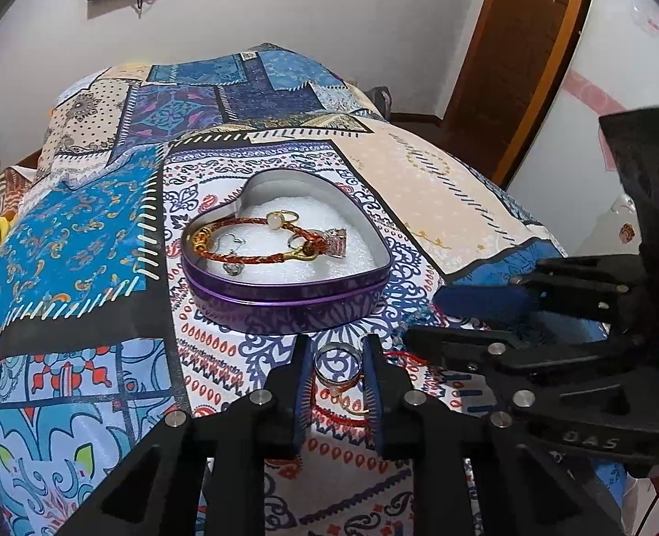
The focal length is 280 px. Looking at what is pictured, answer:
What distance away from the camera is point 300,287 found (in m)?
0.112

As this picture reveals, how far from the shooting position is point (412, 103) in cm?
179.4

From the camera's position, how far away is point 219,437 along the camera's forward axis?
0.061m

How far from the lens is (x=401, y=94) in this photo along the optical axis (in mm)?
1693

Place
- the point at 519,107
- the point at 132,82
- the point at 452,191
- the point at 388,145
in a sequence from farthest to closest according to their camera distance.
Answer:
1. the point at 519,107
2. the point at 132,82
3. the point at 388,145
4. the point at 452,191

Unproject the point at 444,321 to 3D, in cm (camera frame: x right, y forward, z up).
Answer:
(6.4, 14.8, -3.0)

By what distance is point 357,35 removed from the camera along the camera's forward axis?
3.970ft

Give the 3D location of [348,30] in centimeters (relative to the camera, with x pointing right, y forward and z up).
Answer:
(9.1, 116.2, 132.2)

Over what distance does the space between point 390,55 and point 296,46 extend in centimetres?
63.1

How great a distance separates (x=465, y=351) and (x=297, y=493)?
0.089 metres

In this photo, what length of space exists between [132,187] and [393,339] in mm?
252

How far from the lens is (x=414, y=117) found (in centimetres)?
189.3

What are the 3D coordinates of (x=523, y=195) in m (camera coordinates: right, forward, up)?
(0.832, 0.987, 0.318)

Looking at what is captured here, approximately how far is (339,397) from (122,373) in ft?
0.348

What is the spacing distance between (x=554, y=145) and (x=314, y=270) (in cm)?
118.8

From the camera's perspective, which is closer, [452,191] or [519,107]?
[452,191]

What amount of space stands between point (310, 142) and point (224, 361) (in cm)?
23.3

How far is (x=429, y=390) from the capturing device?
0.384 feet

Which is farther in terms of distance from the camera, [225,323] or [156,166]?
[156,166]

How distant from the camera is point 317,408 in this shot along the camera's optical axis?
110 mm

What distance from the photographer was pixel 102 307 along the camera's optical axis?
0.125m

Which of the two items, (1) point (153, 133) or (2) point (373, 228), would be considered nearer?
(2) point (373, 228)

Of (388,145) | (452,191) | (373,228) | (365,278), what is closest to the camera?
(365,278)
